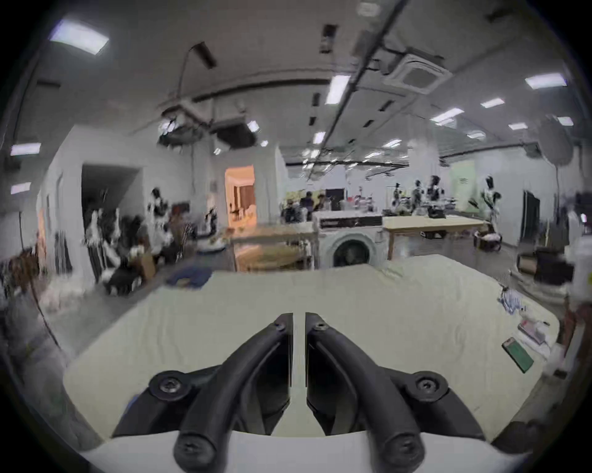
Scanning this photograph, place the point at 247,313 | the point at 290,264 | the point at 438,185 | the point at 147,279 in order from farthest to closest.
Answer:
the point at 438,185 → the point at 147,279 → the point at 290,264 → the point at 247,313

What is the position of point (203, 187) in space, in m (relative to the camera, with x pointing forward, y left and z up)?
(5.327, 3.177, 1.688)

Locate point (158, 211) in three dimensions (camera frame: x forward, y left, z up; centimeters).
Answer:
(279.4, 275.1, 50.6)

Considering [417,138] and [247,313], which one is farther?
[417,138]

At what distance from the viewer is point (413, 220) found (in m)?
1.71

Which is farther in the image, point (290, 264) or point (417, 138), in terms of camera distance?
point (417, 138)

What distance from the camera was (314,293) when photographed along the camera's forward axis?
0.80 metres

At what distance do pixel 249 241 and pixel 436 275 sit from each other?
145.5cm

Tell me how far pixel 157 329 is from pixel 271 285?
59.9 cm

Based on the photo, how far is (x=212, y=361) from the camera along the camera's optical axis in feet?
1.29

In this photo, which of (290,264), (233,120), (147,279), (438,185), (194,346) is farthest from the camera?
(233,120)

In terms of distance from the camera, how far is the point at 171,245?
9.790 feet

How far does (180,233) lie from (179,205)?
44.72 inches

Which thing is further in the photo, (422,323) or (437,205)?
(437,205)

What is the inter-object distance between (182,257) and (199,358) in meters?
3.64

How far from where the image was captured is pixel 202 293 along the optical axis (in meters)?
0.80

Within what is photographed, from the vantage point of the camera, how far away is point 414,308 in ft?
1.85

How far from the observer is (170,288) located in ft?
2.70

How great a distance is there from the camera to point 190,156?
5063mm

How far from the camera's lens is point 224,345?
0.47m

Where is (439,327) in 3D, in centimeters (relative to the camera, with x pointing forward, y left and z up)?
(42.2, -49.6, -31.6)

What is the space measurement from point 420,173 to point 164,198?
8599mm

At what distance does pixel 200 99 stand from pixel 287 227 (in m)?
3.97
